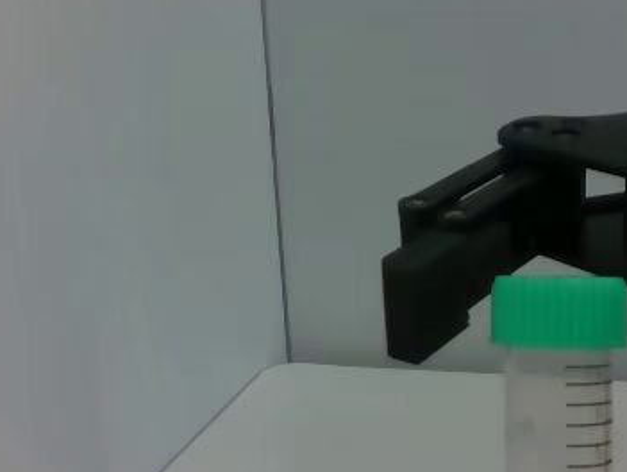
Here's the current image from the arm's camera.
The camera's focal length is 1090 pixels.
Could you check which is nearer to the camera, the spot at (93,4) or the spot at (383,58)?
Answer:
The spot at (93,4).
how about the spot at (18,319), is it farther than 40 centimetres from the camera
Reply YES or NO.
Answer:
YES.
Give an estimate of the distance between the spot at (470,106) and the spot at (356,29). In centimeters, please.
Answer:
10.0 centimetres.
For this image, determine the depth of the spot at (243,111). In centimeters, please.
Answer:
77.8 centimetres.
